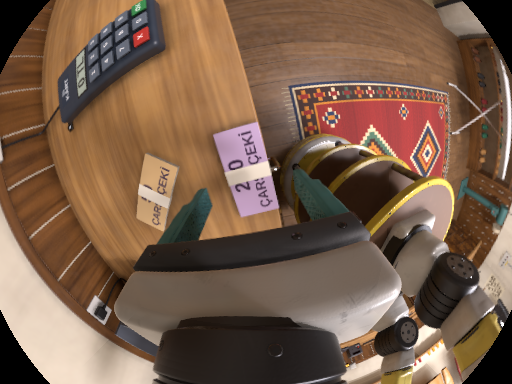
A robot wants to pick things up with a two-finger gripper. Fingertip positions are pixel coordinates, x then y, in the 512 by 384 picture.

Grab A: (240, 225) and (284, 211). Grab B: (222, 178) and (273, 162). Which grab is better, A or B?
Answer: B

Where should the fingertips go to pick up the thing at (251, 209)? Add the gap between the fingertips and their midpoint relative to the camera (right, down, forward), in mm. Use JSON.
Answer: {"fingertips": [[222, 178], [275, 164]], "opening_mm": 90, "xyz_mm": [-13, -33, 275]}

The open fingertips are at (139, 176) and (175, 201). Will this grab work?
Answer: Yes

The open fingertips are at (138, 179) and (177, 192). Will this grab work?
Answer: Yes

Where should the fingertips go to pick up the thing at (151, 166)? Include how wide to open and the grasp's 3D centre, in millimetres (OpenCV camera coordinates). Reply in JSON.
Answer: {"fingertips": [[137, 186], [175, 203]], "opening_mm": 90, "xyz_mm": [-194, 5, 287]}

